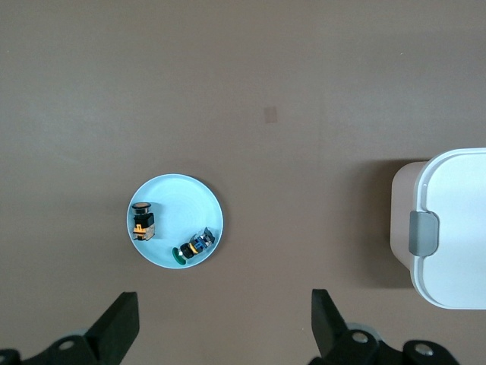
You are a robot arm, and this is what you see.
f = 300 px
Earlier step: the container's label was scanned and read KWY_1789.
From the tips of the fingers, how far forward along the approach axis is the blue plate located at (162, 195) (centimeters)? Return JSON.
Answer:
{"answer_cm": 40.9}
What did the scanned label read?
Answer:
KWY_1789
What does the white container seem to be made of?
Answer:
It seems to be made of plastic.
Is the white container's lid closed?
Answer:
Yes, the lid is on the container.
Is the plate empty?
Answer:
No, it isn't.
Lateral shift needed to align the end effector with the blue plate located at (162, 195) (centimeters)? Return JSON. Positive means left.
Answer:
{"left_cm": 15.0}
